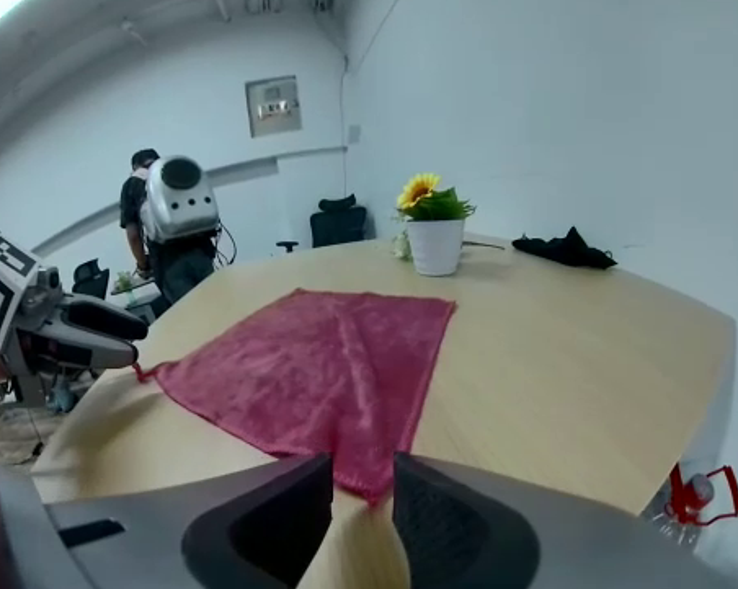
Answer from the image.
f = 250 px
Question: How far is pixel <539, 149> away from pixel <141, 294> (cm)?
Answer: 281.7 centimeters

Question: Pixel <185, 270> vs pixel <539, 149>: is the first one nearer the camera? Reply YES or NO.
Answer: NO

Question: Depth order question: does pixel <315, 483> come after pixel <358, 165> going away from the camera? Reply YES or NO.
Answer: NO

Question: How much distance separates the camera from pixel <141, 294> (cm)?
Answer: 177.0 centimeters

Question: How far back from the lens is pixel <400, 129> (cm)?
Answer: 136.0 centimeters

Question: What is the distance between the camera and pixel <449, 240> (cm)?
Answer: 41.1 centimeters

